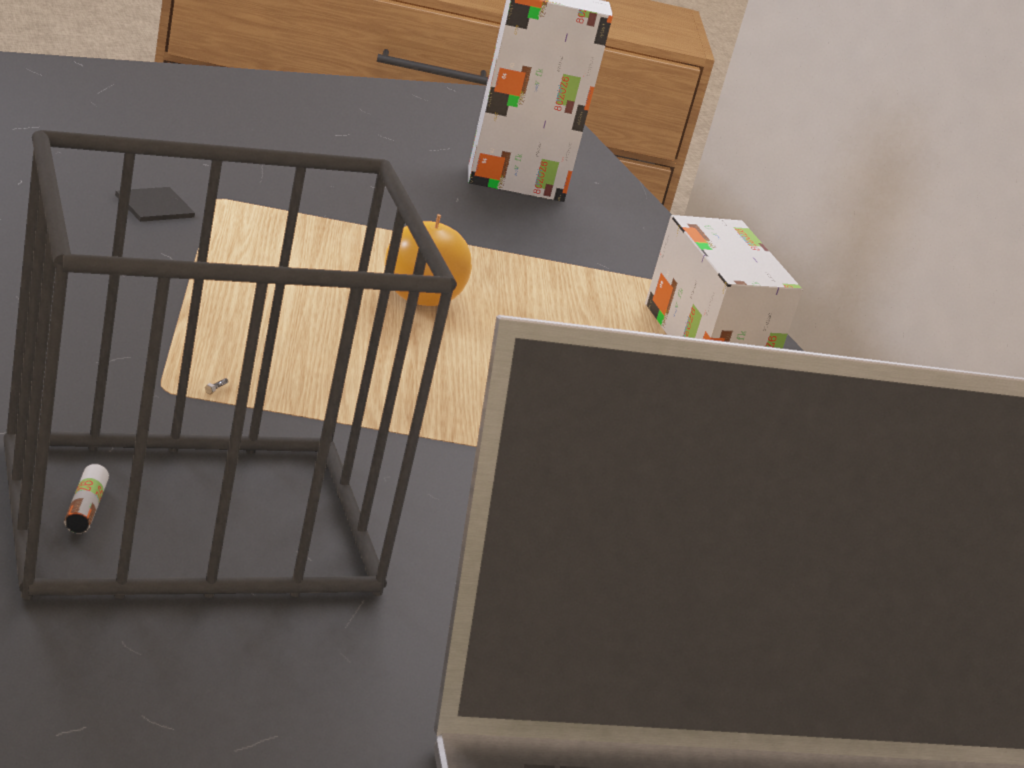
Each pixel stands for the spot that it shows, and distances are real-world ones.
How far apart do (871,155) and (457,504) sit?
0.723m

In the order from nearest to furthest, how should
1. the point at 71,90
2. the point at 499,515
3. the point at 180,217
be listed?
the point at 499,515 < the point at 180,217 < the point at 71,90

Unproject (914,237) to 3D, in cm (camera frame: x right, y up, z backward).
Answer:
(36.3, 13.2, -156.0)

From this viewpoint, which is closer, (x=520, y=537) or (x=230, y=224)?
(x=520, y=537)

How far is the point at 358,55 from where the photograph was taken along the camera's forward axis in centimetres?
229.5

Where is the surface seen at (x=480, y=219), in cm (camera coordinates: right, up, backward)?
(-2.6, 13.7, -144.1)

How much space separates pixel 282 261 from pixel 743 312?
1.312 ft

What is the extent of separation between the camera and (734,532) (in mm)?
878

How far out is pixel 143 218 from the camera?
129.8 centimetres

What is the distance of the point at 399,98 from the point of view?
164.0 centimetres

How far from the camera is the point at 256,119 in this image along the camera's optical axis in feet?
4.980

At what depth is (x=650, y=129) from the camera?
234.9 cm

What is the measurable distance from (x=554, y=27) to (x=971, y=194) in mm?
389

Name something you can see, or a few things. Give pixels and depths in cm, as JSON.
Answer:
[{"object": "tile", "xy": [157, 204], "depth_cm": 132.0}]

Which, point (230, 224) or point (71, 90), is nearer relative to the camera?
point (230, 224)

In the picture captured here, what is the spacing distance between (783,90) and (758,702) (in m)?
0.973

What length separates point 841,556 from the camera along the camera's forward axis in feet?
2.936

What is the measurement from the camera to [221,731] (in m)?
0.846
